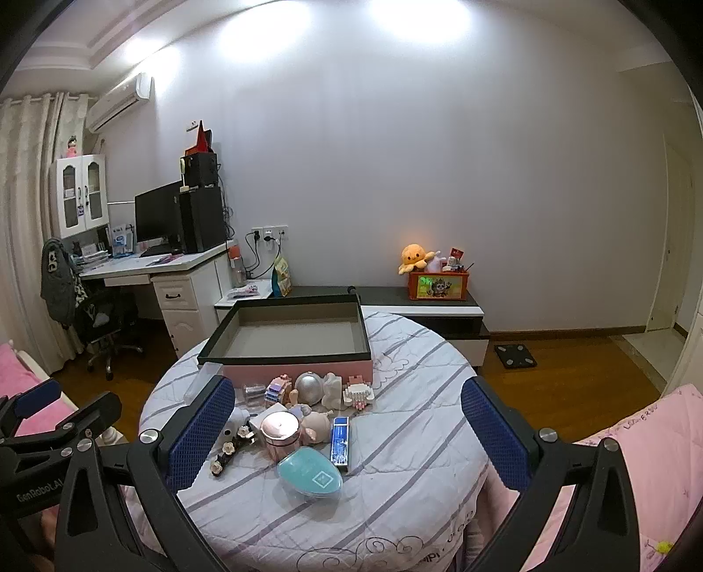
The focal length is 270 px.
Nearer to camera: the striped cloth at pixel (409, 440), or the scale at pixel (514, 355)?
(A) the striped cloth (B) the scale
(A) the striped cloth
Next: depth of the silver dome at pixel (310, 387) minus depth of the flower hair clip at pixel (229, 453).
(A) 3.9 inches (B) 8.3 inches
(A) 3.9 inches
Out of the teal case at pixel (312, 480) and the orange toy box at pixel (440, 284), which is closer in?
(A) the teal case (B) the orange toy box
(A) the teal case
